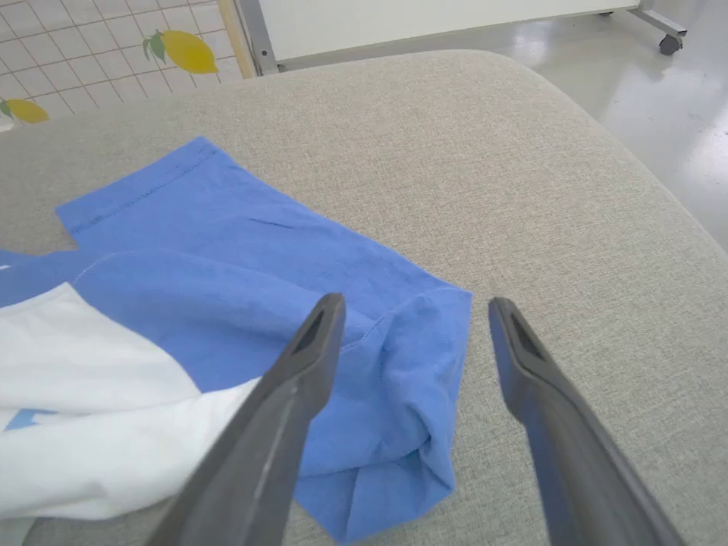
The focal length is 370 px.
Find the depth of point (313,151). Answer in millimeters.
271
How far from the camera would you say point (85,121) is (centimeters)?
32.2
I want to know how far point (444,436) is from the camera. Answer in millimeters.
141
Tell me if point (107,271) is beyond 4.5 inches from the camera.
yep
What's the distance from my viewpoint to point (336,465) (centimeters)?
15.0
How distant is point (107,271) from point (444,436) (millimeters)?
185
